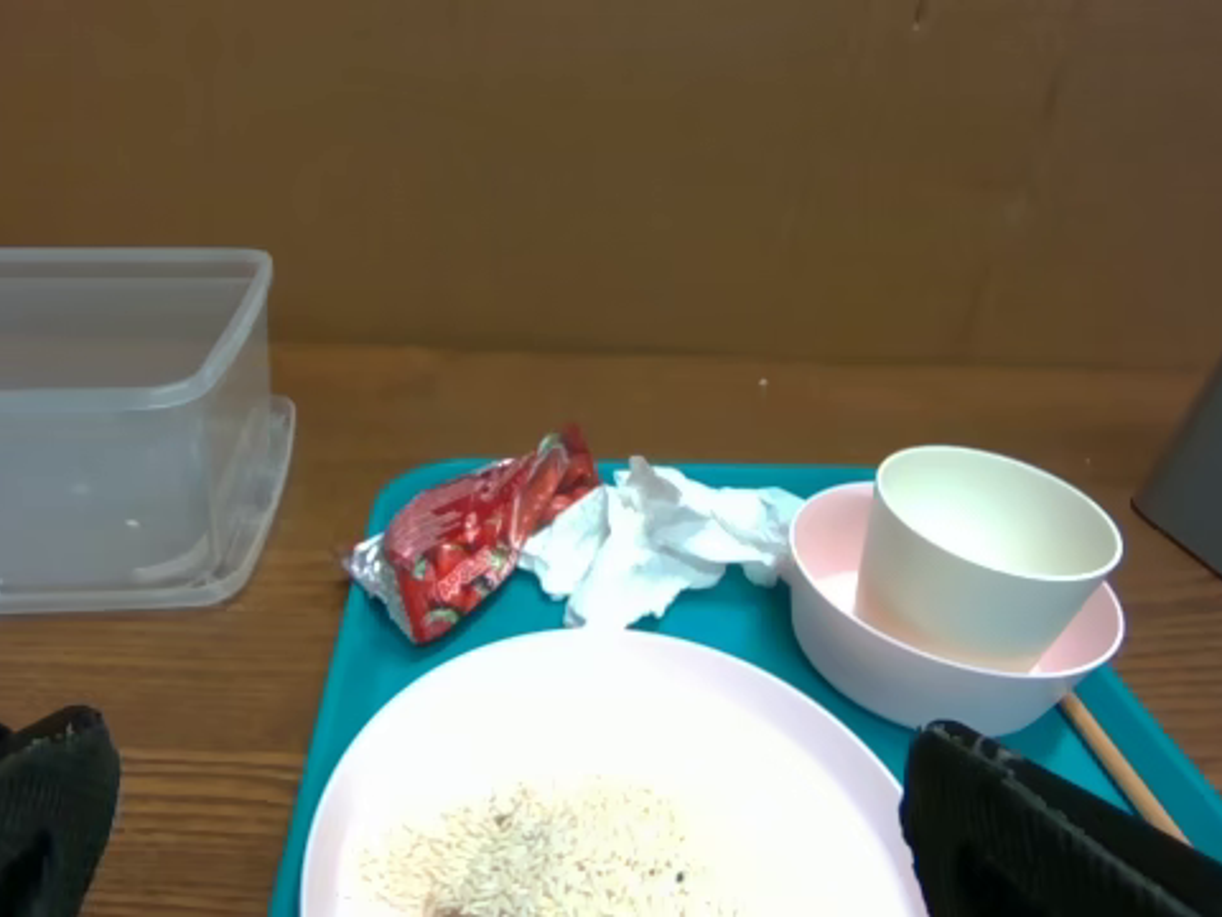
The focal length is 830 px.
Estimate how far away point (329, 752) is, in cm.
29.2
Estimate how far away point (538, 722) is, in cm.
29.5
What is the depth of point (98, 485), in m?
0.334
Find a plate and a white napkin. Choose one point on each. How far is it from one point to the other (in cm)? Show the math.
Plate: at (627, 704), depth ≈ 30.4 cm
White napkin: at (645, 543), depth ≈ 36.4 cm
Offset across the image ≈ 5.5 cm
Depth offset = 36.4 - 30.4 = 6.0 cm
Total distance = √(offset across the image² + depth offset²) = √(5.5² + 6.0²) = 8.1 cm
